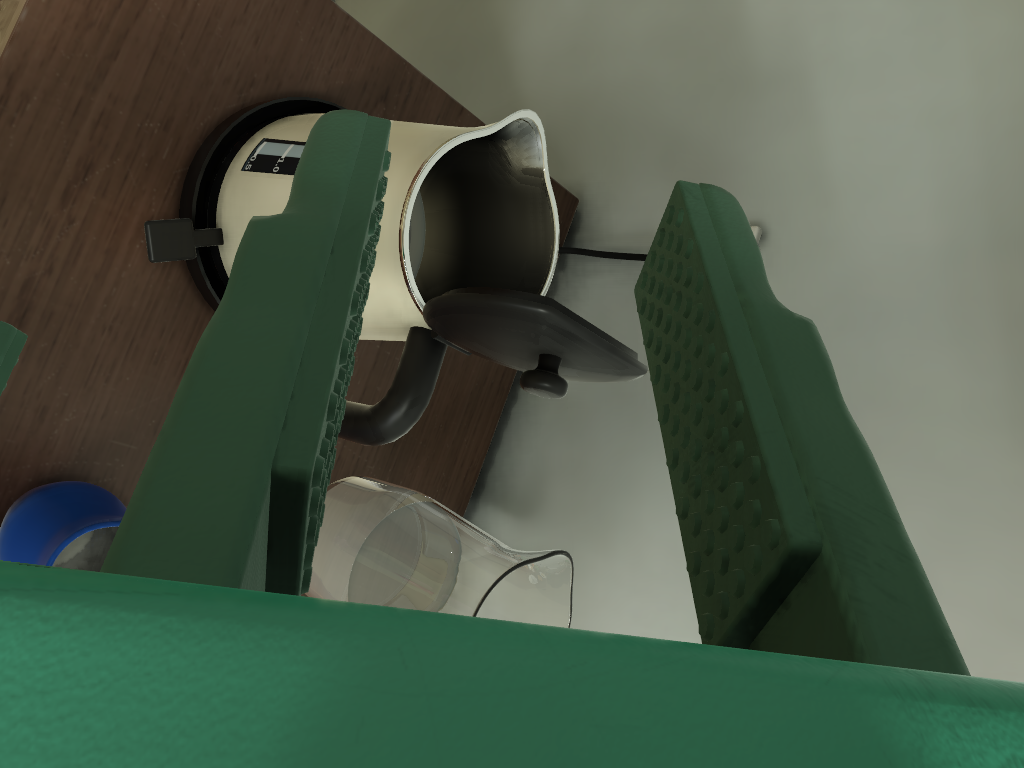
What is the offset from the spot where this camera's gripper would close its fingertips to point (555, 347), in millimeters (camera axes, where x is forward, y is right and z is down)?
(261, 19, 17)

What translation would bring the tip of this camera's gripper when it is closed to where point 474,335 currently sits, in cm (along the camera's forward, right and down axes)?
(27.5, -2.0, 1.1)

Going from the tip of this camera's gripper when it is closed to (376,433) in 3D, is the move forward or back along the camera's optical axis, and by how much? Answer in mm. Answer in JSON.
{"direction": "forward", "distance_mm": 336}

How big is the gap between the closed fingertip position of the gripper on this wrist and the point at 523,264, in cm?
40.4

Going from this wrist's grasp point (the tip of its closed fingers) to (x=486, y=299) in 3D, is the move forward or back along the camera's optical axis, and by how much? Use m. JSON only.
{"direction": "forward", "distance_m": 0.236}

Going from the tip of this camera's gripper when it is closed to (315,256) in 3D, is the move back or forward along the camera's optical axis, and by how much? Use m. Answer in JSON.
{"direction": "back", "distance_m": 0.049}

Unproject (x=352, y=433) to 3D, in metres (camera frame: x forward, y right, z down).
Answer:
(0.489, -0.093, 0.029)

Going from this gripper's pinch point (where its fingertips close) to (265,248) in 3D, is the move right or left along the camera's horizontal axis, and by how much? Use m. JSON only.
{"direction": "left", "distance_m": 0.028}

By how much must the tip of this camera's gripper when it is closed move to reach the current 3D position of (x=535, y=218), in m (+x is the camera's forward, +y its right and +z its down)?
(0.389, 0.013, -0.069)

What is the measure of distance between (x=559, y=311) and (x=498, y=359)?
0.269ft

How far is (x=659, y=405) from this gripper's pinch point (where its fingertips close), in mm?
47

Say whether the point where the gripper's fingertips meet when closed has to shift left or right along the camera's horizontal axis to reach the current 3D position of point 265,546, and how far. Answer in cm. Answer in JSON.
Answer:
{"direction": "left", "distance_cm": 2.4}

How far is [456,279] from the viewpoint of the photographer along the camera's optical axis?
59.7 cm

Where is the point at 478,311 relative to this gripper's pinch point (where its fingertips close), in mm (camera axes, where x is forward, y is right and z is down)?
(245, -17, 2)

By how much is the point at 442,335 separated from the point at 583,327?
0.292 ft

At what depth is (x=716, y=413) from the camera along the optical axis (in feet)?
0.330

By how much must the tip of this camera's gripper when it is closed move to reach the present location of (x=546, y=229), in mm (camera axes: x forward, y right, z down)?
(382, 20, -61)

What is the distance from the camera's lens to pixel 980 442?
0.542 metres

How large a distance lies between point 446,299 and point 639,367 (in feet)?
0.341

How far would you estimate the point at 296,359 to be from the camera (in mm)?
80
